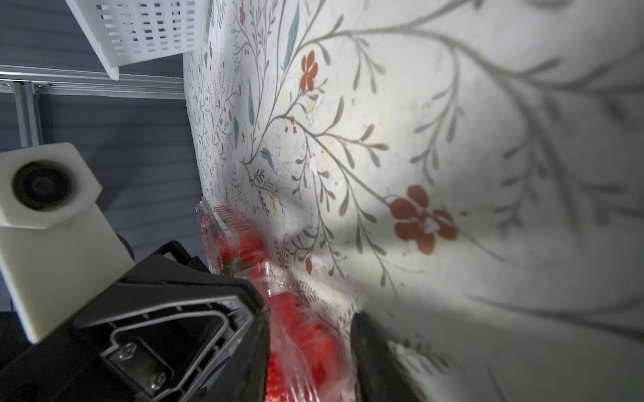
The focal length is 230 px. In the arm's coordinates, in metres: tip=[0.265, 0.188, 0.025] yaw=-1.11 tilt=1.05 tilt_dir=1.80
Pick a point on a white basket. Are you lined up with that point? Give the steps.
White basket: pixel (132, 31)
Where the gripper would land if lowered straight down: (346, 310)
Error right in the image ≈ -0.240 m
Error up in the image ≈ 0.162 m
Image right, in the arm's axes = (cos(yaw), sin(yaw)) = (cos(-1.11), sin(-1.11)) = (0.445, -0.896)
Image up, in the arm's axes = (-sin(yaw), cos(yaw)) = (0.896, 0.445)
Move = error right * image right + error up * image up = -0.240 * (0.445, -0.896) + 0.162 * (0.896, 0.445) = (0.038, 0.287) m
New position = tip + move = (0.265, 0.188) + (0.038, 0.287) = (0.303, 0.475) m
Length of the move = sqrt(0.038^2 + 0.287^2) = 0.290 m
Lined up (within 0.02 m)? 0.290 >= 0.02, so no
